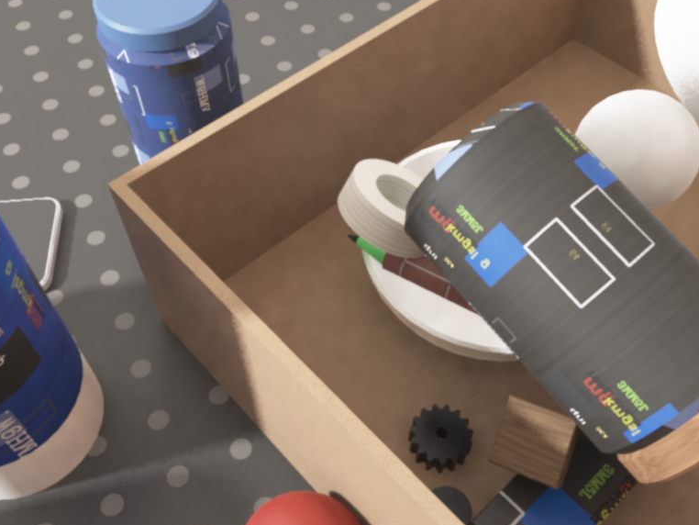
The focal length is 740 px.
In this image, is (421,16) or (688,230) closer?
(421,16)

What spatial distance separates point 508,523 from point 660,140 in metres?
0.20

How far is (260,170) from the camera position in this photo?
0.42 m

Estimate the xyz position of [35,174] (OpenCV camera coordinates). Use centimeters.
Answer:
(-21.9, -6.1, 51.9)

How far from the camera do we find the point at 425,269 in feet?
1.27

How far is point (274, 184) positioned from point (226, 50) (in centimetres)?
8.1

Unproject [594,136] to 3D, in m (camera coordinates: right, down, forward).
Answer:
(0.129, -0.066, 0.393)

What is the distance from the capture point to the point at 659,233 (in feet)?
0.95

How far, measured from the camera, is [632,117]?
0.38m

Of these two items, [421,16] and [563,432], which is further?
[421,16]

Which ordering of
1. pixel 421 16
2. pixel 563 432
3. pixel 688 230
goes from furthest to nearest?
pixel 688 230 > pixel 421 16 > pixel 563 432

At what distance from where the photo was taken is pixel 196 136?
0.37m

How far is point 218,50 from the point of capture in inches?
16.47

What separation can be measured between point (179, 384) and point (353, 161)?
0.18m

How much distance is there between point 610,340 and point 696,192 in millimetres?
277

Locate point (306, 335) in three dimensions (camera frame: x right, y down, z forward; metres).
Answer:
(-0.025, 0.043, 0.439)

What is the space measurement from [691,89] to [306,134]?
0.21 meters

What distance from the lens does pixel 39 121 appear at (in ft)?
1.80

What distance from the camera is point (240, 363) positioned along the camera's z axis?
353 mm

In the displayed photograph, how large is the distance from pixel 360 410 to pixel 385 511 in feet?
0.36

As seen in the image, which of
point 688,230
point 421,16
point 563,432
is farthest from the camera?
point 688,230

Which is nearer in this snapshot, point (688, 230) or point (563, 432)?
point (563, 432)

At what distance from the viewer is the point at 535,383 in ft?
1.38
